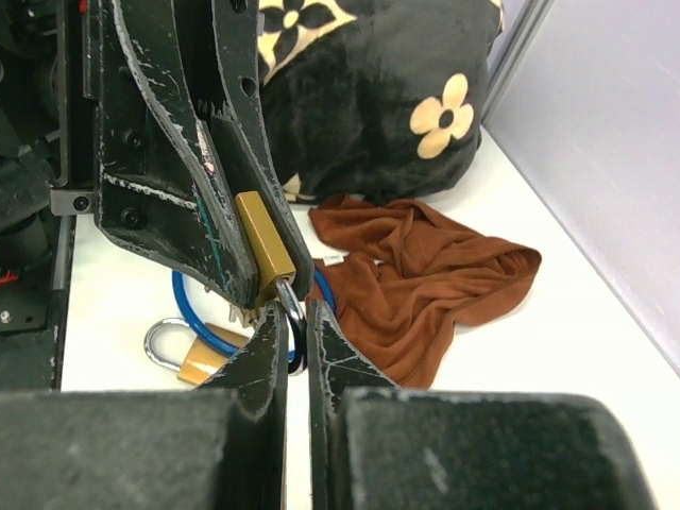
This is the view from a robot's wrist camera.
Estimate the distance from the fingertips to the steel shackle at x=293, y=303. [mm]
16

